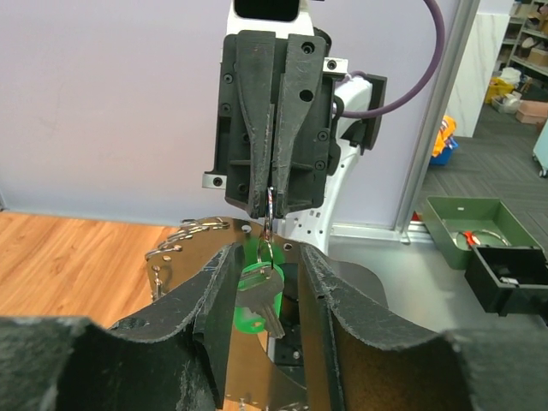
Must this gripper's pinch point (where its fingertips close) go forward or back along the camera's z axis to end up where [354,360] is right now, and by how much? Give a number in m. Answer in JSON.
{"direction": "back", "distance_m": 0.098}

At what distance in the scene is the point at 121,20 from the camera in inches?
27.30

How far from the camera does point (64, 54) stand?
730mm

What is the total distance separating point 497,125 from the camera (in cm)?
419.7

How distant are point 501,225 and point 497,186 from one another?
2.385 m

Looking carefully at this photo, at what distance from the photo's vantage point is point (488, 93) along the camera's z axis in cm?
463.1

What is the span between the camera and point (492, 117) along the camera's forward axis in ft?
14.518

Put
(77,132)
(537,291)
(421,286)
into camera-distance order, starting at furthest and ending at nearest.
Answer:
(77,132)
(421,286)
(537,291)

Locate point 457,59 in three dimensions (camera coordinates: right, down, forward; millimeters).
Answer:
(335, -267, 678)

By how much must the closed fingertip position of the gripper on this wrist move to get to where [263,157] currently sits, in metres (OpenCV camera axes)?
(-0.002, -0.041, 0.022)

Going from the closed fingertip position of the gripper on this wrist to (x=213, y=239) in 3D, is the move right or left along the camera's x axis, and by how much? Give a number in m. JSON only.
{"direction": "left", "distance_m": 0.023}

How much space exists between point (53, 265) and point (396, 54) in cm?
77.8

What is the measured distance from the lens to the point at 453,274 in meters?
0.780

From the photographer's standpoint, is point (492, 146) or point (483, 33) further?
point (492, 146)

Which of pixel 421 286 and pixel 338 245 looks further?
pixel 338 245

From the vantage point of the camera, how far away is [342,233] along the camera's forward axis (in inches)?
34.81

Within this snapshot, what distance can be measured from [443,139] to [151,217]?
2698 millimetres

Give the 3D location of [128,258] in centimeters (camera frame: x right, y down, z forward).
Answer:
(-30.2, 10.9, 75.8)

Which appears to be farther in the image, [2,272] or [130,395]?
[2,272]

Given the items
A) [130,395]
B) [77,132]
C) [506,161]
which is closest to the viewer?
[130,395]

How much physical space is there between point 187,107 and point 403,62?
43.9 cm

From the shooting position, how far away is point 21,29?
0.708 m

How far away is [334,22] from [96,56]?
1.537ft

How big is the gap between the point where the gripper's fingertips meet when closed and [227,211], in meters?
0.777

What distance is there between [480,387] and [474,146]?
412.0 cm

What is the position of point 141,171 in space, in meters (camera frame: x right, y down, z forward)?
(-0.311, -0.080, 0.864)

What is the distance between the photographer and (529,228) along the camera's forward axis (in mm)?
2456
